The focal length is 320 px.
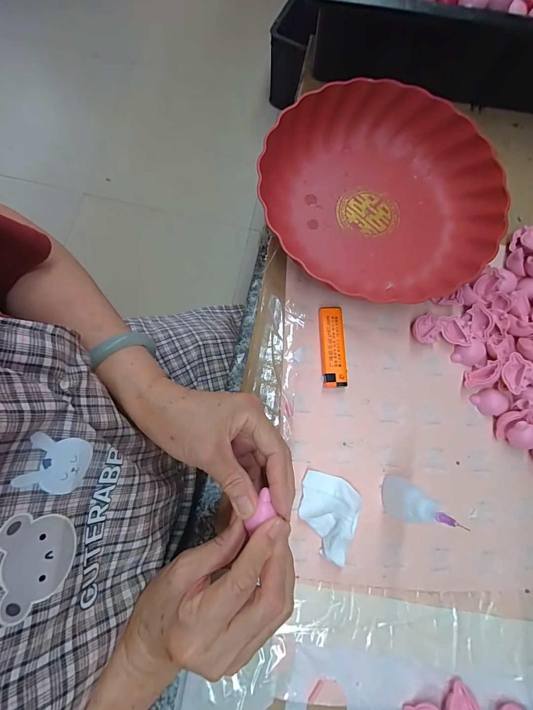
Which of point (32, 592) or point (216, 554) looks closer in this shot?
point (32, 592)

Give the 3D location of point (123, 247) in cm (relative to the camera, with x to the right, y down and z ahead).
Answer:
(-58.7, -44.0, 133.0)

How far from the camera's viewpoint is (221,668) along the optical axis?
7.42 inches

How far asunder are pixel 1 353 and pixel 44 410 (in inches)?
1.50

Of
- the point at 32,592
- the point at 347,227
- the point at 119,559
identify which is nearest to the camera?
the point at 32,592

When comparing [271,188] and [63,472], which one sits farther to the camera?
[271,188]

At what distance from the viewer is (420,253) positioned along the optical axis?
1.169 feet

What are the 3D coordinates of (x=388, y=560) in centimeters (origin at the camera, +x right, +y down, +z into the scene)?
(11.1, 18.7, 29.4)

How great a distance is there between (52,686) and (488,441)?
1.244 ft

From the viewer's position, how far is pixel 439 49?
1.172ft

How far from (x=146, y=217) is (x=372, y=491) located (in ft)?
4.244

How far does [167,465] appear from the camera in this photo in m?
0.296

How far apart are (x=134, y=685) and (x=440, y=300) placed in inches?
16.11

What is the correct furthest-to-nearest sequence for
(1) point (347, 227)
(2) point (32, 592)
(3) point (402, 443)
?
(1) point (347, 227), (3) point (402, 443), (2) point (32, 592)

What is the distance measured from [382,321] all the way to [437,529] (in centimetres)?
20.6

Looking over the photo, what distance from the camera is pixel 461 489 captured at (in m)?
0.311

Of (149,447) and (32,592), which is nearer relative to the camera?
(32,592)

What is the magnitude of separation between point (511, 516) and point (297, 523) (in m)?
0.206

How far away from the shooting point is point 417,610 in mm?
286

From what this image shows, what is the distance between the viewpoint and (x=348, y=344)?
1.097 ft

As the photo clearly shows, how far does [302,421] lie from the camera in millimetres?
315

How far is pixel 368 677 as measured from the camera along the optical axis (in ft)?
0.898

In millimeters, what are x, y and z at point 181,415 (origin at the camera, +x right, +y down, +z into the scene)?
(-61, 43, 233)
